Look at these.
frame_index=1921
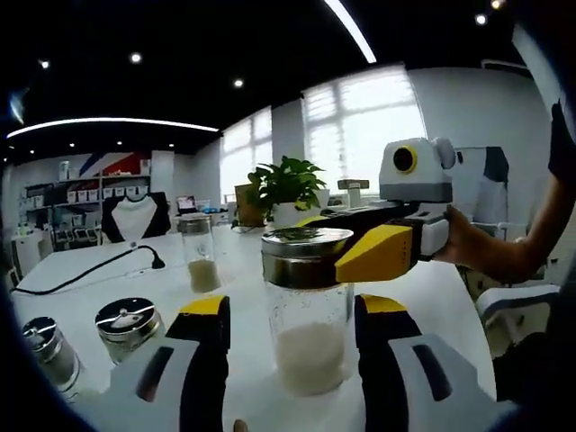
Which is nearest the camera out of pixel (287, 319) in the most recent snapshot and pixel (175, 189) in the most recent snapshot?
Pixel (287, 319) in the most recent snapshot
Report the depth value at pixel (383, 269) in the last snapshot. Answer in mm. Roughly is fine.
Approx. 81 millimetres
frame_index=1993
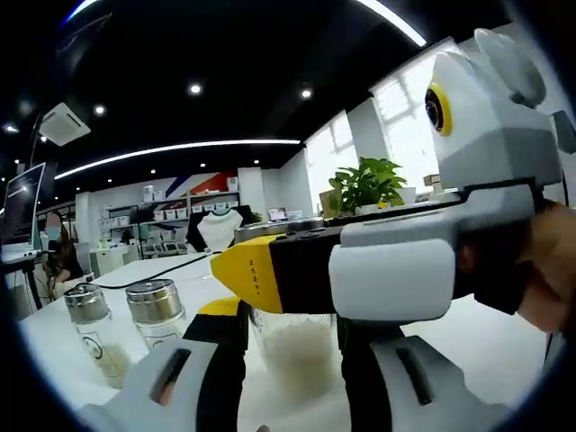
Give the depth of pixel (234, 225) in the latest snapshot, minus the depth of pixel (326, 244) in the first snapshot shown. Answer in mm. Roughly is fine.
1080 millimetres
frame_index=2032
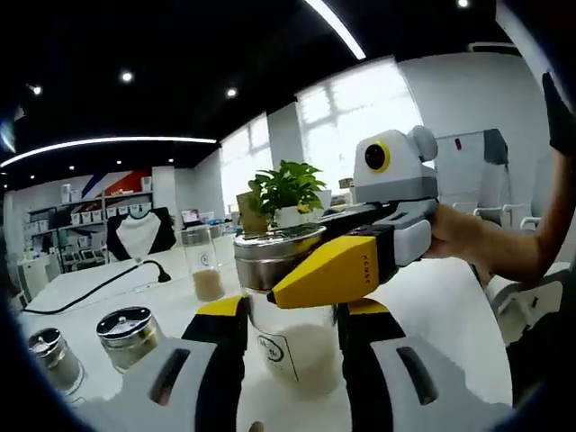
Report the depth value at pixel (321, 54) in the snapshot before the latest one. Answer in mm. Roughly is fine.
Approx. 1884 millimetres
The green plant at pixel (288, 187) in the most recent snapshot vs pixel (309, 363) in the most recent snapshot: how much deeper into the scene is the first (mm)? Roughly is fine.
Approx. 813 millimetres
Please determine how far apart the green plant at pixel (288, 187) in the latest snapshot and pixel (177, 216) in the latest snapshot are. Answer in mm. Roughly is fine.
Approx. 4585 millimetres
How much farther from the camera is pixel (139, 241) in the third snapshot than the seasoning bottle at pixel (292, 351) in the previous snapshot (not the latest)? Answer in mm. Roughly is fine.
728 millimetres
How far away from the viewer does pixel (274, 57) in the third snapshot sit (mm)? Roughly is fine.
Approx. 1966 millimetres
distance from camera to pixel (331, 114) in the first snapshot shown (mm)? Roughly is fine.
Approx. 2418 millimetres
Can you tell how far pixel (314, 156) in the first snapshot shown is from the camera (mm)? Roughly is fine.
Approx. 2660 millimetres
